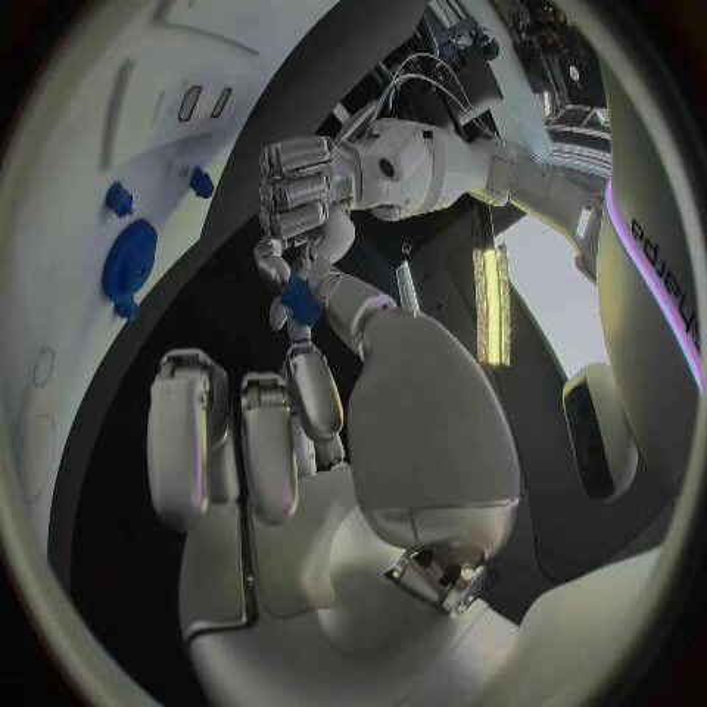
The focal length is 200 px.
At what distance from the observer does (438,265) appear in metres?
2.310

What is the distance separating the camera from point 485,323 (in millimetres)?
630

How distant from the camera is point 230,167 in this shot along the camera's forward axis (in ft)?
0.628

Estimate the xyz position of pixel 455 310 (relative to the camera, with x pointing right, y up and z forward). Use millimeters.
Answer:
(1140, 364, 1907)

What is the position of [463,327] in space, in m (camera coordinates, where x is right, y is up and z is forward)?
(1.144, 0.201, 1.778)

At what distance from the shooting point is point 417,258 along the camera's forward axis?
266.6cm

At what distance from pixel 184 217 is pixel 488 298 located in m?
0.823

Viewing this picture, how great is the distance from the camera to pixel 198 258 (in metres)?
0.293

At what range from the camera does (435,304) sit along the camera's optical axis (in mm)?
2157

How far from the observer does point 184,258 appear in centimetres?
23.9

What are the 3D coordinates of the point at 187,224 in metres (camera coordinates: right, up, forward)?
(-0.205, 0.132, 0.184)

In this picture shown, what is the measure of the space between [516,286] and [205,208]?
225.0cm

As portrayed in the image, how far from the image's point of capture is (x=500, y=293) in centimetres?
56.1

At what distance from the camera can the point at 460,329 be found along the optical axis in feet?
5.903
